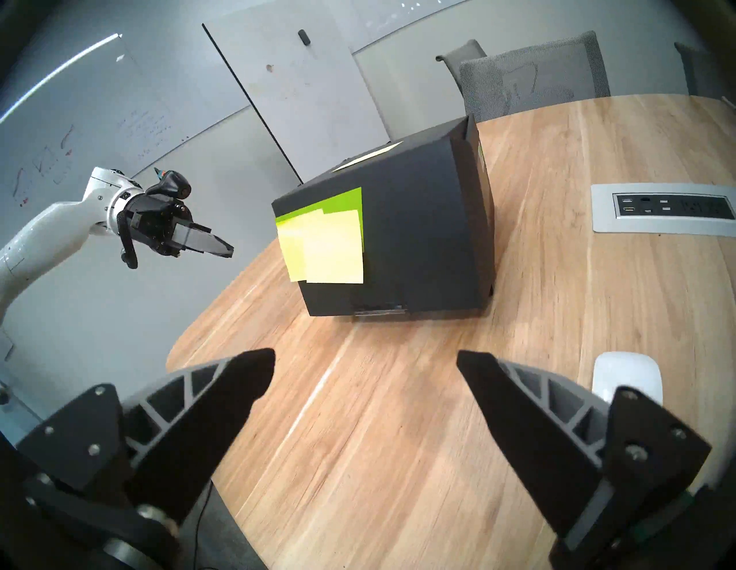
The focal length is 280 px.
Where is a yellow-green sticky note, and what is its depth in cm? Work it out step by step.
Position in the image: (333, 244)
Endpoints: (330, 213), (334, 283)
Span in pixels = sqrt((334 - 330)^2 + (283 - 213)^2) = 70 px
Physical span ≈ 7.6 cm
Distance = focal length * physical span / span in pixels = 280 * 7.6 / 70 = 30.4 cm
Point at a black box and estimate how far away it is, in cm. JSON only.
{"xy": [427, 200], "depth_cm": 24.5}
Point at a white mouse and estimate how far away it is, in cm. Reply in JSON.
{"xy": [617, 369], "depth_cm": 19.4}
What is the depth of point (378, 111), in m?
2.562
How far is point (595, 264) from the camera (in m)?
0.284
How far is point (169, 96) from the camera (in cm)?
152.6
